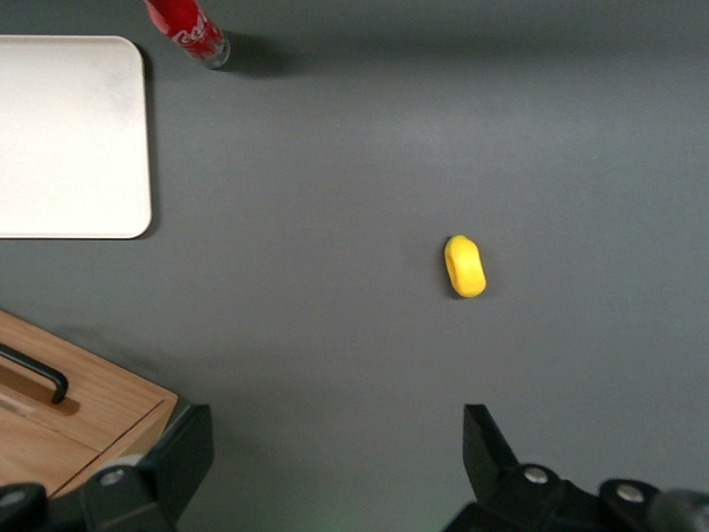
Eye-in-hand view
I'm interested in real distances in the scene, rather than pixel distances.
(1) need distance point <691, 457> to point <387, 162>
Solution: 63.1 cm or so.
(2) Depth of point <680, 137> from the viewer?
Solution: The camera is 58.1 cm from point <680, 137>.
(3) Point <387, 162>: more than 100 cm from the lens or not? (yes/no)
Solution: no
